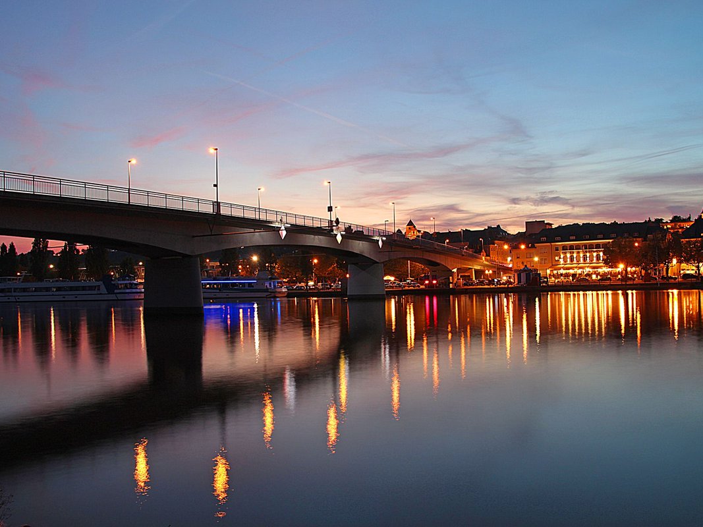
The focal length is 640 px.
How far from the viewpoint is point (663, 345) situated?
29.3m

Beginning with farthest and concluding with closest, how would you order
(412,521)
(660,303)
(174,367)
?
(660,303) → (174,367) → (412,521)

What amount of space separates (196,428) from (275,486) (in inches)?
195

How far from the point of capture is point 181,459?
12.8 metres

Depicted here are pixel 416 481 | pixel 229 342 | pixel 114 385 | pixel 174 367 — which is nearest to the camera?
pixel 416 481

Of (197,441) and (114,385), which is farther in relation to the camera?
(114,385)

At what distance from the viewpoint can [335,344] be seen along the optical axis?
112ft

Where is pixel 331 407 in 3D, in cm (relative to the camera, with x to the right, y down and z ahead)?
(-54, 390, 1738)

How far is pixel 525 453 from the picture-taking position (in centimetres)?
1273

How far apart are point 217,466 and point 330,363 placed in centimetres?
1428

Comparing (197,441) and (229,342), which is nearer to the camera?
(197,441)

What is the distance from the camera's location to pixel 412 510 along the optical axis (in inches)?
389

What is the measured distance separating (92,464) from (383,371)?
12.5 m

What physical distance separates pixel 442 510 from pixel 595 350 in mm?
20489

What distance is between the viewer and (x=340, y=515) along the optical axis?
385 inches

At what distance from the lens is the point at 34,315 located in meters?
77.6

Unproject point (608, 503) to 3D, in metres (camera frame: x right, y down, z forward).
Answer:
(4.03, 3.77, 10.04)

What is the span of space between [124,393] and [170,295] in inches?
1607

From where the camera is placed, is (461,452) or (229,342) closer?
(461,452)

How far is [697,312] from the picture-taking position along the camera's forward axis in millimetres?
50523

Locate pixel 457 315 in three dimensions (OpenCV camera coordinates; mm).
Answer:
(9144, 4464, 55226)

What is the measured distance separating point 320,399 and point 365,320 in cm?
3358

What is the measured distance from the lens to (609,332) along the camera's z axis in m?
36.3
